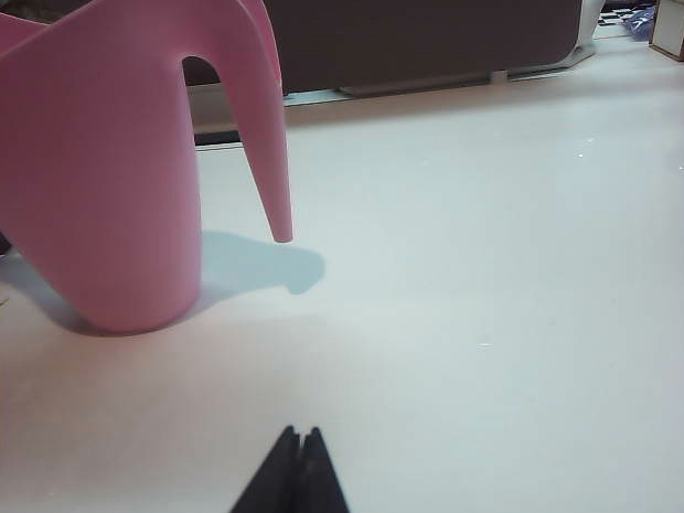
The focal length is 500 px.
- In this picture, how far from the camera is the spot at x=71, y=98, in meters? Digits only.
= 0.229
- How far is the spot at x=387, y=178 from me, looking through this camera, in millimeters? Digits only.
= 516
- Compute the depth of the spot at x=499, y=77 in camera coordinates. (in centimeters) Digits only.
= 73.7
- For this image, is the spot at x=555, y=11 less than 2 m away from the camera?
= Yes
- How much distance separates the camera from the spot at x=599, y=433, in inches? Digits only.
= 9.6
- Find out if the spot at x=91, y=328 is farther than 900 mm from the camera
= No
